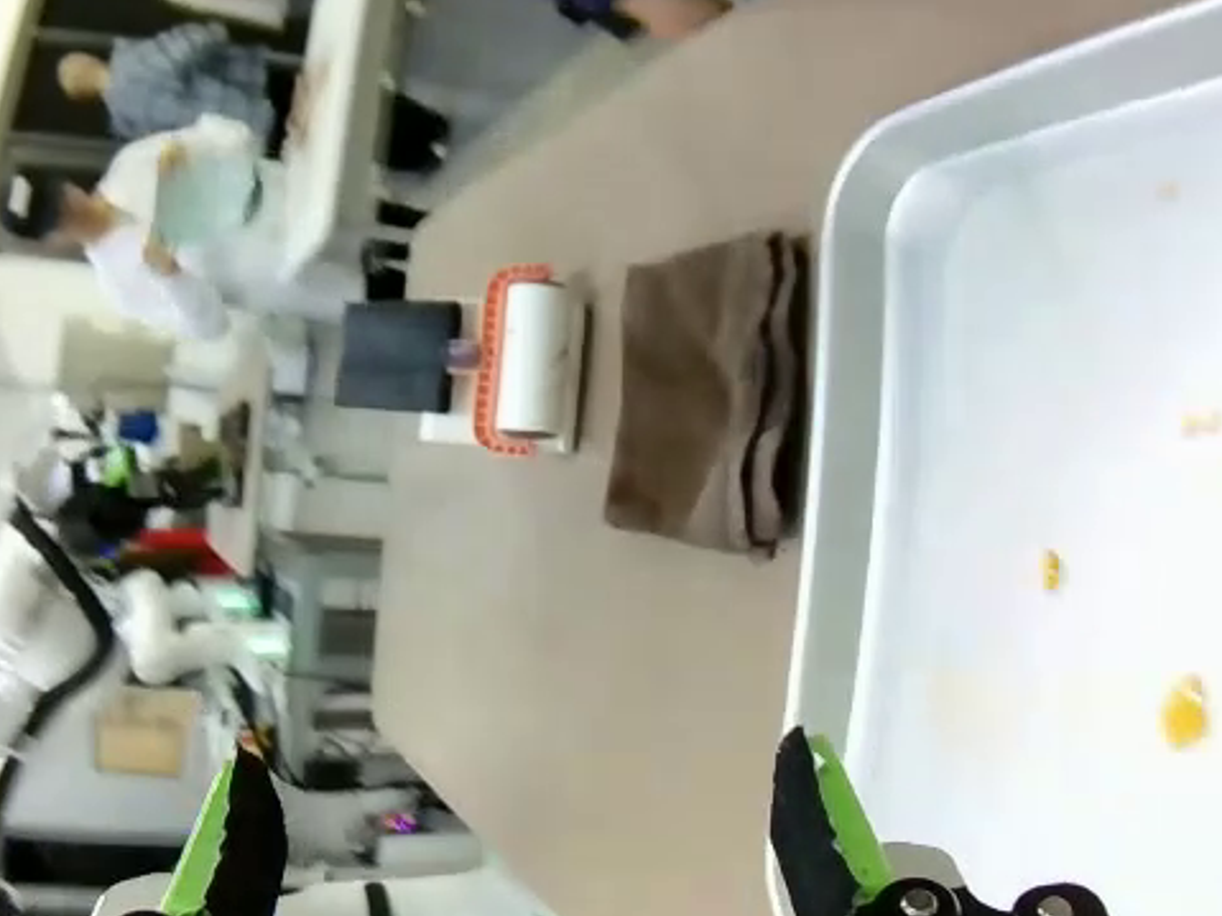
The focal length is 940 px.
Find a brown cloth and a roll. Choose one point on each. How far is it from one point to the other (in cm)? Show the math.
Brown cloth: at (710, 353), depth ~ 48.4 cm
Roll: at (534, 307), depth ~ 62.6 cm
Difference across the image ~ 10.0 cm
Depth difference = 62.6 - 48.4 = 14.2 cm
Total distance = sqrt(difference across the image**2 + depth difference**2) = sqrt(10.0**2 + 14.2**2) = 17.4 cm
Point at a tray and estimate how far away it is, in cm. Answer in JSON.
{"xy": [1062, 307], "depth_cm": 28.9}
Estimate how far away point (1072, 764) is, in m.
0.268
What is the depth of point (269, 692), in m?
2.264
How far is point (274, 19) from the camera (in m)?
3.608
